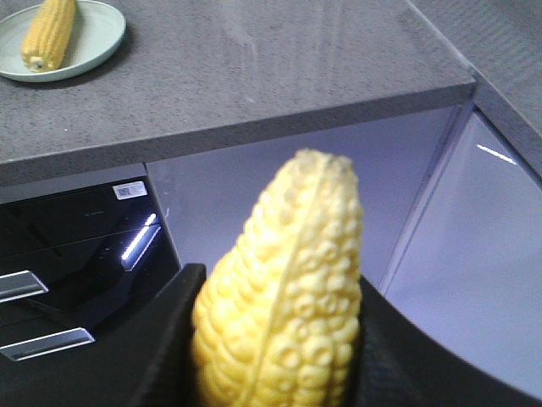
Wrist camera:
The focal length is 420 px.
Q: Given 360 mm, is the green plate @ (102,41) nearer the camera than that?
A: No.
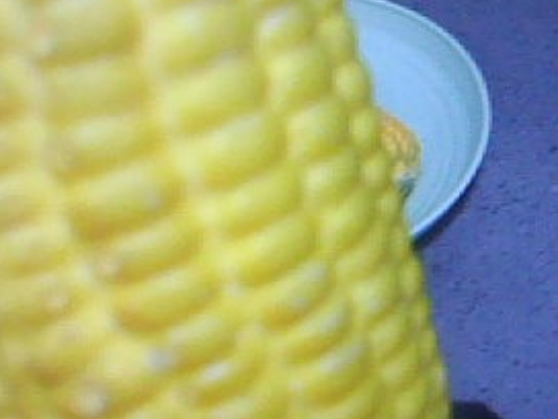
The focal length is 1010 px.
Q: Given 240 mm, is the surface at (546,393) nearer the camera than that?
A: No.
